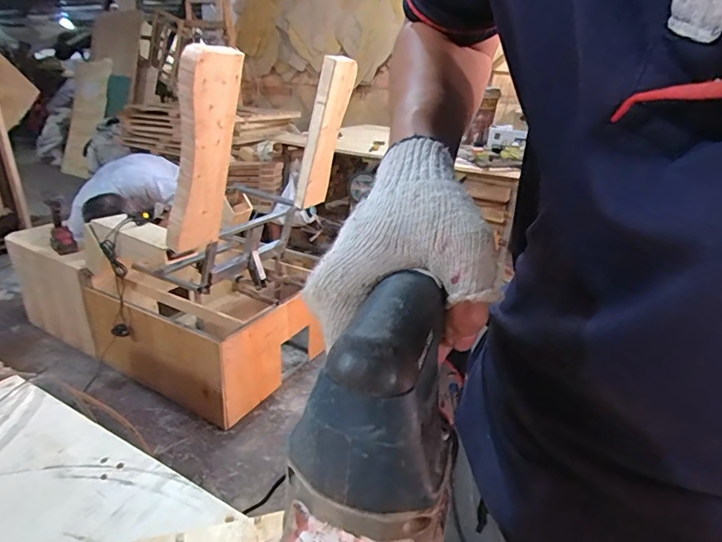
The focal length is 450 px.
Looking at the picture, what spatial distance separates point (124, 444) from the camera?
47.0cm

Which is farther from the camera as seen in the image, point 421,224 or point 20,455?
point 20,455

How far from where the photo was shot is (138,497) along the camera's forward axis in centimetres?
41.4

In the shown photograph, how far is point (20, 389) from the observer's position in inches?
20.44

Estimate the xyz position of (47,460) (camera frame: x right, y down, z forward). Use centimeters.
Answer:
(-31.7, 19.1, 44.1)

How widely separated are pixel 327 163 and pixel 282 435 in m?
0.992

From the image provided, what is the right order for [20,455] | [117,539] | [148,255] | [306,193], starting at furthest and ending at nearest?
[306,193] > [148,255] > [20,455] > [117,539]

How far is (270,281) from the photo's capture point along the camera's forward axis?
189.5 centimetres

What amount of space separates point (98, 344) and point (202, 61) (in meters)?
1.173

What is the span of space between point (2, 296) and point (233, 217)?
130.3 centimetres

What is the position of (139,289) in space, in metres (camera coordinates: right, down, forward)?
(-0.844, 0.070, 1.684)

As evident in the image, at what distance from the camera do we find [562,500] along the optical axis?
32.0cm

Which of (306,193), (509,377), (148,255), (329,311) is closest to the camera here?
(329,311)

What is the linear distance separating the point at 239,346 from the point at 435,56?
1.255 metres

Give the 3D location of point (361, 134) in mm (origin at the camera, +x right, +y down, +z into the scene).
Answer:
(-2, -670, 2226)

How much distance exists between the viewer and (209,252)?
58.91 inches

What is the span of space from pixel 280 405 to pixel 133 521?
4.099 ft

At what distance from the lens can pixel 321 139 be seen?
1615 mm

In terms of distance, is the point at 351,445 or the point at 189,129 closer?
the point at 351,445

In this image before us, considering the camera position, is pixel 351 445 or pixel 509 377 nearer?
pixel 351 445

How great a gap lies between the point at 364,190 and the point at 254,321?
986 millimetres

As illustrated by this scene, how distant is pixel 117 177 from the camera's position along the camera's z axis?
6.005 ft

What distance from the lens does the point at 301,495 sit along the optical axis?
180 millimetres
